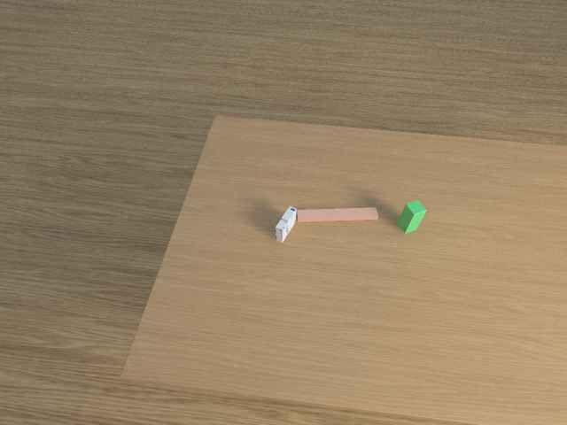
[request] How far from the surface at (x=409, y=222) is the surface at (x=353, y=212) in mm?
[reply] roughly 154 mm
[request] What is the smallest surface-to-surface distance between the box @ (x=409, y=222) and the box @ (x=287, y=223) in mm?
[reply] roughly 289 mm
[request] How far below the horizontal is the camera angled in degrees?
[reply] roughly 52 deg
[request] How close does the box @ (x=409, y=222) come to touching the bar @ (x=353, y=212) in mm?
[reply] roughly 55 mm
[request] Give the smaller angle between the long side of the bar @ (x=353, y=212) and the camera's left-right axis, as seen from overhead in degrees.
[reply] roughly 3 deg
